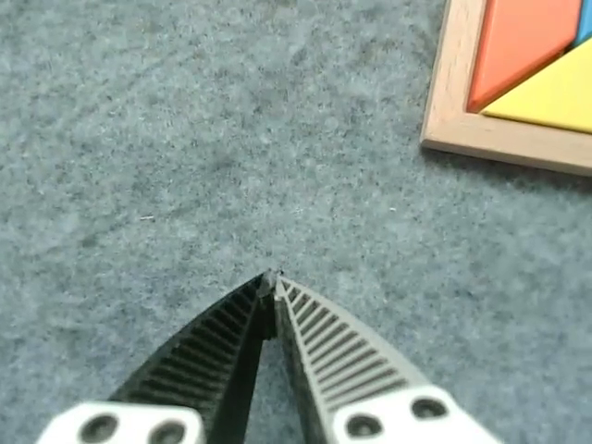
(1) Say the depth of the point at [197, 145].
A. 3.3 centimeters B. 28.1 centimeters C. 6.8 centimeters D. 13.8 centimeters
Solution: D. 13.8 centimeters
(2) depth of the point at [510, 289]
A. 6.0 centimeters B. 12.7 centimeters
Solution: B. 12.7 centimeters
(3) Would you say the point at [265, 194] lies more than 23 centimeters from where the camera is?
A. No B. Yes
Solution: A. No
